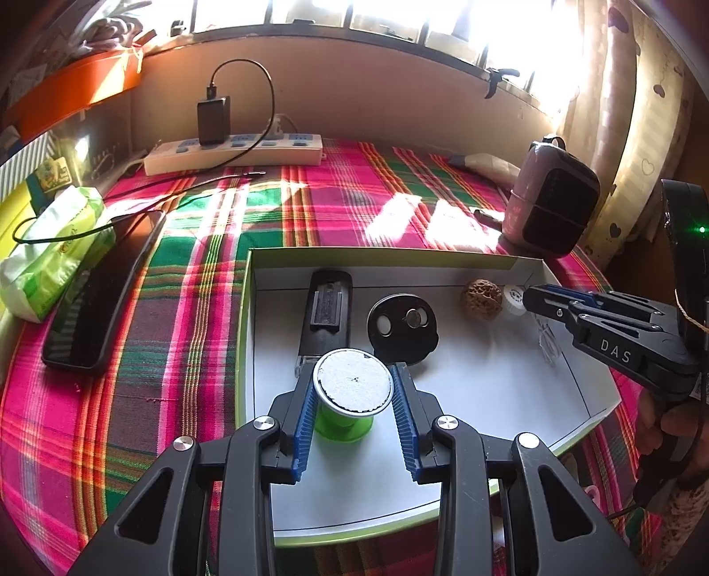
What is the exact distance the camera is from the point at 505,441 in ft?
0.227

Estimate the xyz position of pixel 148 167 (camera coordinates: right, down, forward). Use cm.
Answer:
(-28.3, -18.4, 26.1)

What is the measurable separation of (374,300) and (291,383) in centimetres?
7.9

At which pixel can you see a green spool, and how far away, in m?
(350, 401), 0.101 m

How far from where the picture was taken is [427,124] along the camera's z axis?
0.442m

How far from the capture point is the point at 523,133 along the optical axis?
0.457 meters

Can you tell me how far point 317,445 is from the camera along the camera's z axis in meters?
0.117

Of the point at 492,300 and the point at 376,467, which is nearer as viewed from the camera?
the point at 376,467

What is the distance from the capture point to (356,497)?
103 millimetres

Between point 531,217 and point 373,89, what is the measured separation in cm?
35.7

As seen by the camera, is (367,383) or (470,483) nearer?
(470,483)

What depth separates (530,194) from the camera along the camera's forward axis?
23.1 centimetres

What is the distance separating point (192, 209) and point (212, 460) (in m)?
0.242

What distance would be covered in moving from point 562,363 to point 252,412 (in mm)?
229

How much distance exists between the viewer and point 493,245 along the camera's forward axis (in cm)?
27.0

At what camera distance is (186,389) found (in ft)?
0.399

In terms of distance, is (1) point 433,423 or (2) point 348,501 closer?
(1) point 433,423

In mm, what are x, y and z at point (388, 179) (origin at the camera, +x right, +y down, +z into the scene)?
(46, -161, 334)
